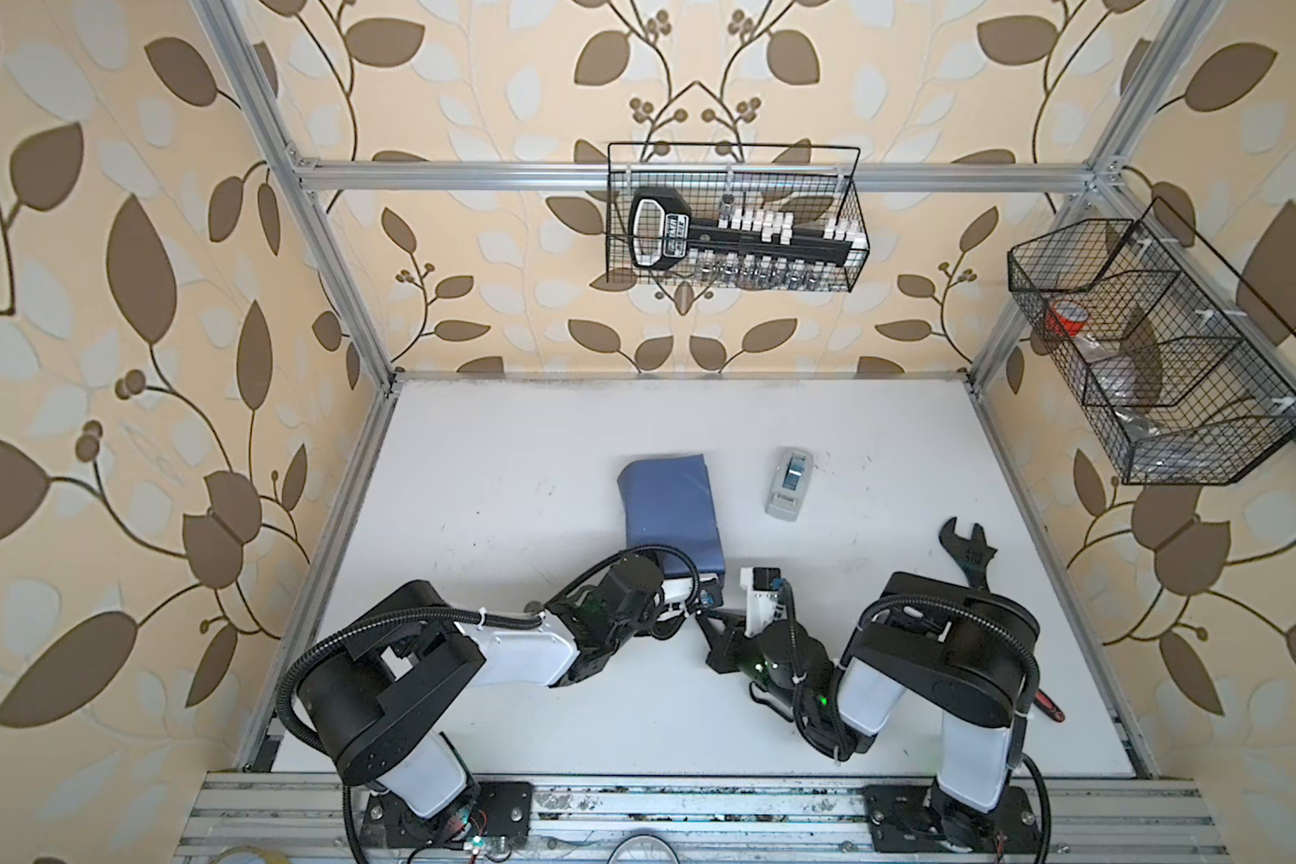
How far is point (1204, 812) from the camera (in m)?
0.763
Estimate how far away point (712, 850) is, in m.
0.741
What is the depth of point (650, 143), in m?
0.907
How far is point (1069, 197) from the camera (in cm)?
95.3
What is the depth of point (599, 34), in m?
0.804
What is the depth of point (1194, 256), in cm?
78.2
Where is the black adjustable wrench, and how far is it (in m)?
(972, 555), 0.967 m
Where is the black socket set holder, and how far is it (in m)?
(664, 235), 0.858 m
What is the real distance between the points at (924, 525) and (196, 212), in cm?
111.1
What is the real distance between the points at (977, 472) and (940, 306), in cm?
30.6
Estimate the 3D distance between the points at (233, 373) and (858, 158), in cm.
91.0
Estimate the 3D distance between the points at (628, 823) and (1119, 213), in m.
1.047
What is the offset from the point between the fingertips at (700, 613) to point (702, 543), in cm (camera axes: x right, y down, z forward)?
0.7, -9.7, 3.0
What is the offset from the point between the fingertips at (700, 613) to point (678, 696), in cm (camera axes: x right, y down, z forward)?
-3.5, 9.8, -5.5
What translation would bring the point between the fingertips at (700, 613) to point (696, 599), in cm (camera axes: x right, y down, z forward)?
-1.6, -5.5, -13.3
